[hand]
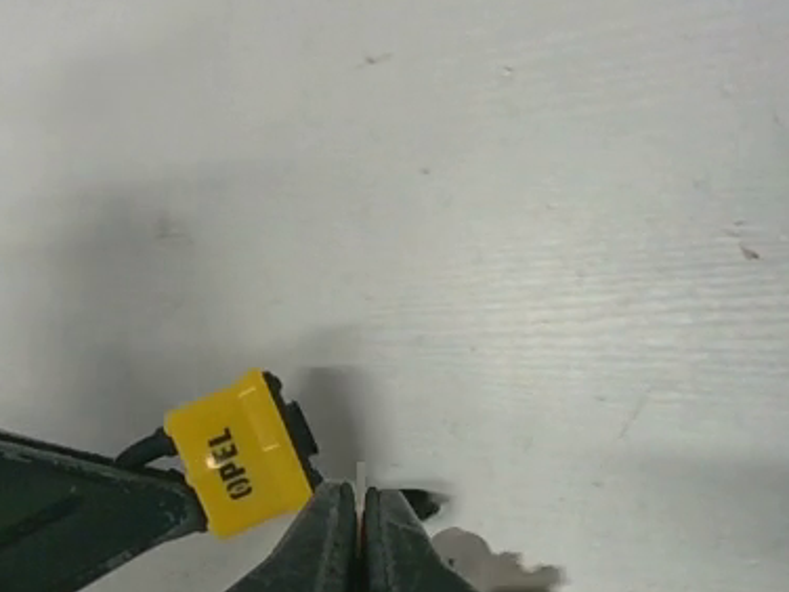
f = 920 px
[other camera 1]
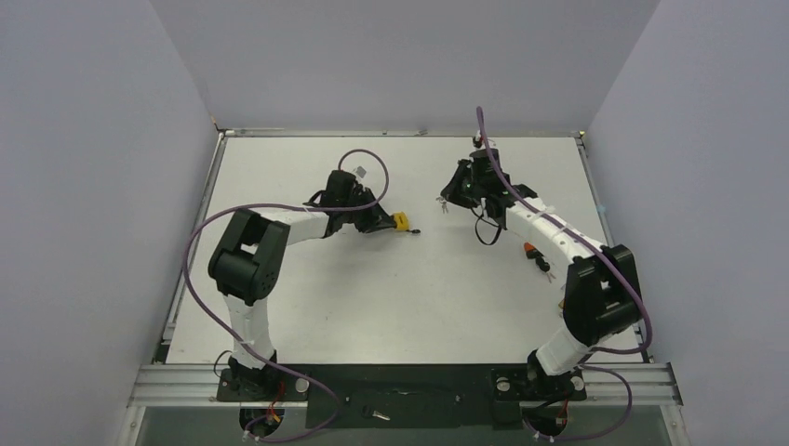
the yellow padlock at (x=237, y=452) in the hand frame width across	0.035 meters
